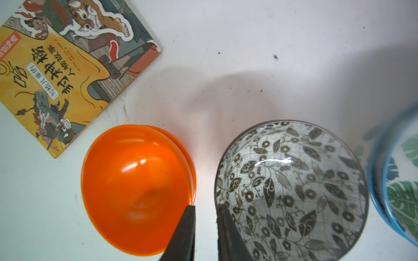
From where this photo was taken, how far away is the orange bowls at x=135, y=187? No need to be exact. Maybe 0.18 m.
Identify the one closer to the camera: the spot at x=65, y=79 or the black-white leaf bowls at x=292, y=187. The black-white leaf bowls at x=292, y=187 is nearer the lens.
Of the spot at x=39, y=143 and the spot at x=273, y=79, which has the smaller depth? It looks like the spot at x=273, y=79 is nearer.
Compute the depth of the spot at x=375, y=53 in camera coordinates. No need to be exact. Roughly 0.17 m from the viewpoint.
Where along the depth axis is the spot at x=313, y=225, counting from the camera? No need to be exact. About 0.14 m.
